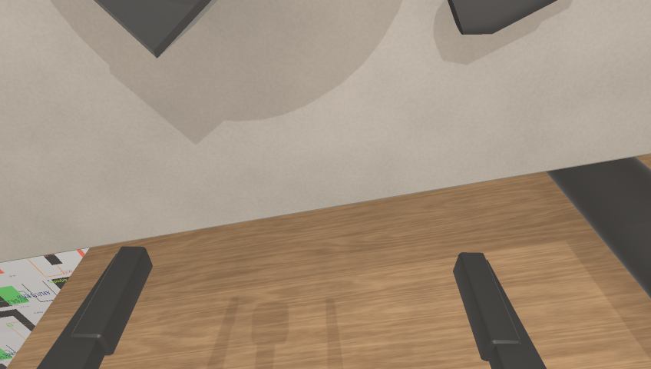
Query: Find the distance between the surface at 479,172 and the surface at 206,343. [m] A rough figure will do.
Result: Around 0.50 meters.
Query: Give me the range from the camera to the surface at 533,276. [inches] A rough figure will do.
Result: 19 inches, roughly.
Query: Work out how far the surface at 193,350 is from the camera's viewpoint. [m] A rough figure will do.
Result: 0.51 meters.
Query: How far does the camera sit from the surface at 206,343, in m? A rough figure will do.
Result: That's 0.52 meters.
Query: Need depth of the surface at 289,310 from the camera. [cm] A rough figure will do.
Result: Its depth is about 53 centimeters.
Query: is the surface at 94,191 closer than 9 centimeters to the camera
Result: no
